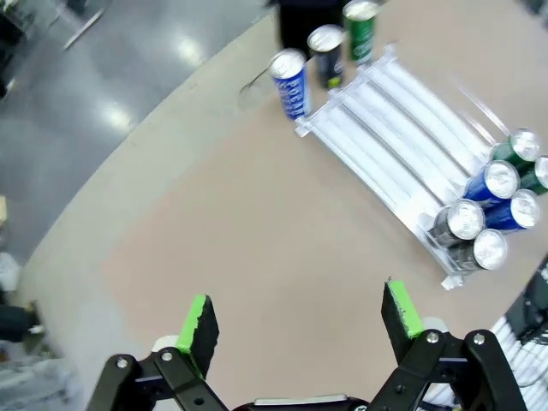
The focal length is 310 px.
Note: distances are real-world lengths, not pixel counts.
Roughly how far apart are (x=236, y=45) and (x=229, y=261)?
5.404 feet

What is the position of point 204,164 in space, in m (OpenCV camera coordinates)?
(-0.130, -0.084, 0.568)

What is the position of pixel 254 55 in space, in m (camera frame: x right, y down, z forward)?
(-0.113, -0.917, 1.687)

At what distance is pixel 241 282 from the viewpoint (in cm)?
50.8

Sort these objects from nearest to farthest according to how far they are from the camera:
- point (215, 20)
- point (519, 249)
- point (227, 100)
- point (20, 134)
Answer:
point (519, 249) → point (227, 100) → point (215, 20) → point (20, 134)

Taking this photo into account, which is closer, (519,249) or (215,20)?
(519,249)

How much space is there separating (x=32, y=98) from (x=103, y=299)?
2141mm

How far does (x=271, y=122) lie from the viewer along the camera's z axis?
21.92 inches

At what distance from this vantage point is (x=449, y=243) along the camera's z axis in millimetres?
373

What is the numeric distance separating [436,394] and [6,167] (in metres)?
3.30

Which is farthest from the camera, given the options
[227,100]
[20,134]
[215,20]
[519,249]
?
[20,134]

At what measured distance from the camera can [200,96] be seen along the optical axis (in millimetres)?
1696

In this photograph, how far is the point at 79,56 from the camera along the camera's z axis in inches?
83.58

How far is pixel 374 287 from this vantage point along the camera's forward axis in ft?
1.52

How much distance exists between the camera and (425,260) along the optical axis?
45.5 centimetres

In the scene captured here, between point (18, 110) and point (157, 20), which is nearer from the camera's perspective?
point (157, 20)

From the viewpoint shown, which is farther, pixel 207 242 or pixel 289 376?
pixel 207 242

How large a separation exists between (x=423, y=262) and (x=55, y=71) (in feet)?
10.39

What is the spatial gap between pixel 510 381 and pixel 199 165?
0.56 metres

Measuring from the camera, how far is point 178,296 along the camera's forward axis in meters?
0.53

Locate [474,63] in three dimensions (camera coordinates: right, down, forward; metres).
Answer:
(0.416, -0.302, 0.496)

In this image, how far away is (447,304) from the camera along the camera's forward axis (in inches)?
17.06

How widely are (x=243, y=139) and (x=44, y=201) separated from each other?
2055 mm
